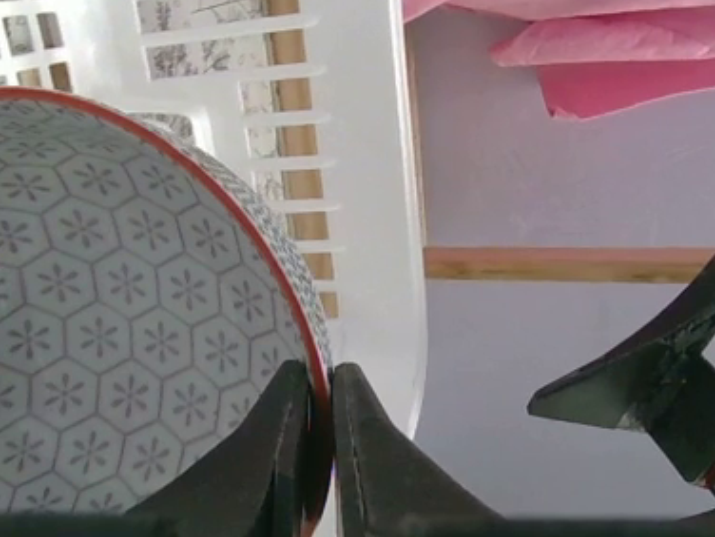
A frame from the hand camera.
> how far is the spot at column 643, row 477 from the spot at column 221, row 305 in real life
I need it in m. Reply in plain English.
About 0.821 metres.
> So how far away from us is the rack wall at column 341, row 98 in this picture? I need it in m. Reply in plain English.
About 0.320 metres.
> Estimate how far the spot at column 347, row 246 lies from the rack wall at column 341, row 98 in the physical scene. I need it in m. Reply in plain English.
About 0.068 metres apart.
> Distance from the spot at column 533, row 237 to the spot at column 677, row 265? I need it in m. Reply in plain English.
Close to 0.217 metres.
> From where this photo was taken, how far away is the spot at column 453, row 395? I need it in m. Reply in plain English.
Close to 0.894 metres.
